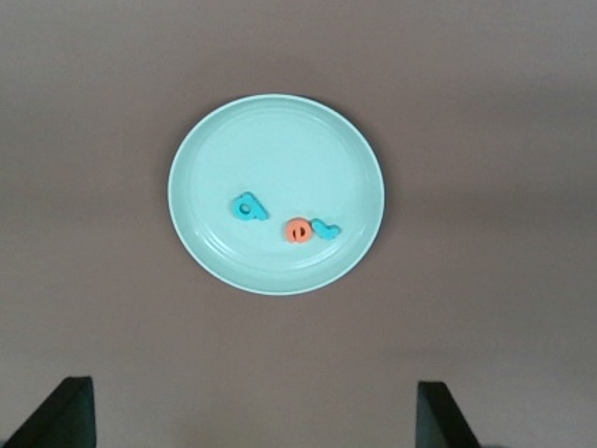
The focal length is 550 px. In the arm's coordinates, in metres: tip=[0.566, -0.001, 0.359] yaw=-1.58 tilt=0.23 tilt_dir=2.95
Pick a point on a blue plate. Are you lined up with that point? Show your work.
Blue plate: at (282, 149)
Going straight down, the gripper lands at: (296, 127)
Offset right in the picture ≈ -0.013 m
Offset up in the picture ≈ -0.020 m
Picture right, in the arm's axes = (cos(yaw), sin(yaw)) = (cos(-1.58), sin(-1.58)) = (-0.009, -1.000)
Picture up, in the arm's axes = (-sin(yaw), cos(yaw)) = (1.000, -0.009)
Move = offset right * picture right + offset up * picture up = -0.013 * (-0.009, -1.000) + (-0.020) * (1.000, -0.009) = (-0.020, 0.013) m
New position = tip + move = (0.566, -0.001) + (-0.020, 0.013) = (0.546, 0.012) m
Length of the move = sqrt((-0.020)^2 + 0.013^2) = 0.024 m
Lined up (within 0.02 m)? 0.024 >= 0.02, so no
